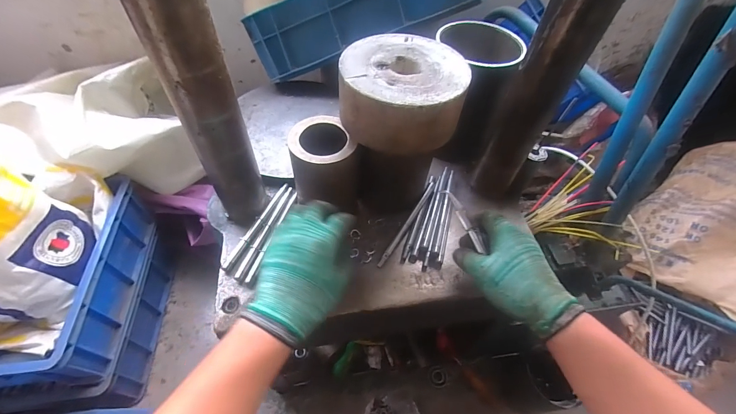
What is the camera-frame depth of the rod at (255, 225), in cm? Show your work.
Opposite edges: (288, 184), (224, 270)
Real size across the line of sight ~ 15.7 cm
Size in pixels = sqrt((288 - 224)**2 + (270 - 184)**2) = 107 px
Focal length ~ 330 px
Depth = focal length * real size / size in pixels = 330 * 15.7 / 107 = 48.4 cm
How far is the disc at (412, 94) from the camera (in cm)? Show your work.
Opposite edges: (338, 79), (471, 79)
Real size across the line of sight ~ 15.9 cm
Size in pixels = 471 - 338 = 133 px
Depth = focal length * real size / size in pixels = 330 * 15.9 / 133 = 39.5 cm
